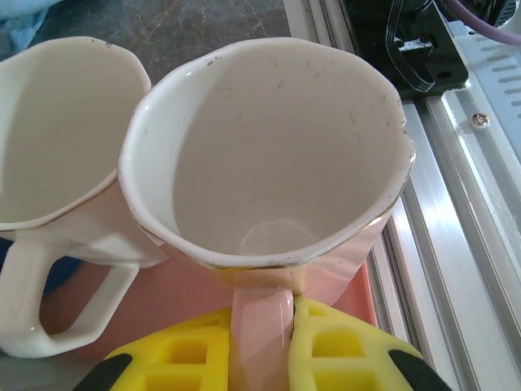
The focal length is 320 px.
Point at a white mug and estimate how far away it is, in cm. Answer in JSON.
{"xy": [57, 130], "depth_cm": 13.7}
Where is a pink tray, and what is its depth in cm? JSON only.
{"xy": [183, 289], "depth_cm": 19.5}
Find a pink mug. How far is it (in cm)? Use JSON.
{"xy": [269, 147], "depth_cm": 13.0}
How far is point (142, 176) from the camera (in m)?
0.09
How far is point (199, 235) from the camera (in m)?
0.12
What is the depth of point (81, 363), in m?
0.18
